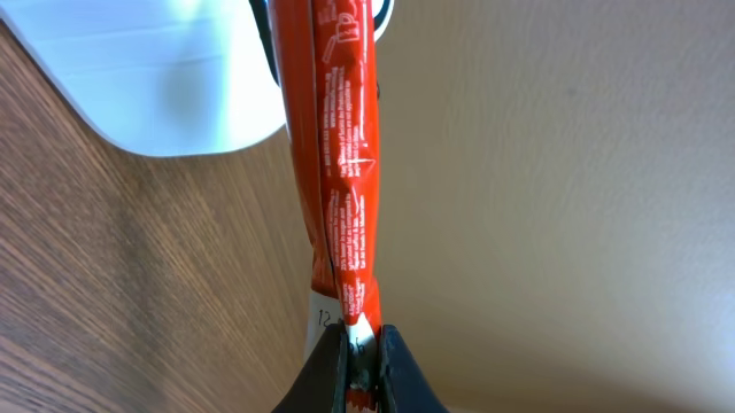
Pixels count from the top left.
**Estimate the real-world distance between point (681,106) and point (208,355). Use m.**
0.345m.

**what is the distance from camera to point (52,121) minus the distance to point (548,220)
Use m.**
-0.231m.

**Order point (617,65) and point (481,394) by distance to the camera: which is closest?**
Point (617,65).

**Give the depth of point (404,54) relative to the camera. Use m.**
0.267m.

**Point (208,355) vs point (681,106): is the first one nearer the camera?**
Yes.

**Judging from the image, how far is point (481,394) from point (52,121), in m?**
0.752m.

